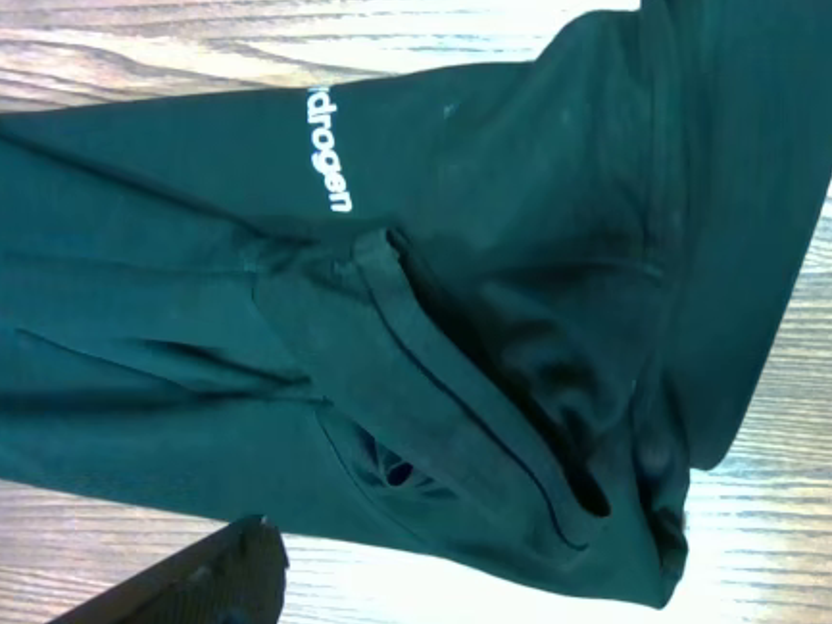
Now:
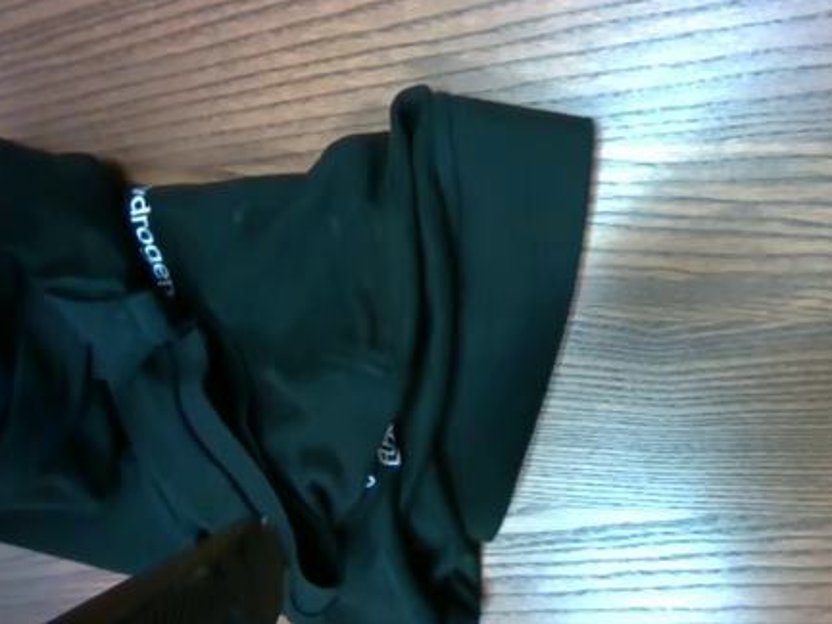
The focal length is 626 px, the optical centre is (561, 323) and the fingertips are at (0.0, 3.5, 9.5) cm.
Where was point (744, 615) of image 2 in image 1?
[750, 559]
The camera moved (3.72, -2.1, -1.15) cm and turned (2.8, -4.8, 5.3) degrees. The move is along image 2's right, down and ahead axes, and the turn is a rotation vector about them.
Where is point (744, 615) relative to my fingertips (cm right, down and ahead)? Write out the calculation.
Same point in image 1: (750, 559)
Lens distortion: small
With the camera's turn undone = (750, 559) rotated by (-2.8, 4.8, -5.3) degrees = (837, 581)
Parallax in x = 837 − 744 = 93 px
Pixels from centre = 837 − 561 = 276 px
Depth = (focal length × move right − pixels from centre × move ahead) ÷ parallax = (626 × 3.72 − 276 × (-1.15)) ÷ 93 = (2328.72 − (-317.4)) ÷ 93 = 2646.12 ÷ 93 = 28.5 cm
Right of the camera = (x − centre x) × depth ÷ focal length = (744 − 561) × 28.5 ÷ 626 = 8.3 cm
Down from the camera = (y − centre y) × depth ÷ focal length = (615 − 323) × 28.5 ÷ 626 = 13.3 cm
From the fingertips = (right, down, depth) − fingertips = (8.3, 13.3, 28.5) − (0.0, 3.5, 9.5) = (8.3, 9.8, 19.0) cm
Between the fingers? no
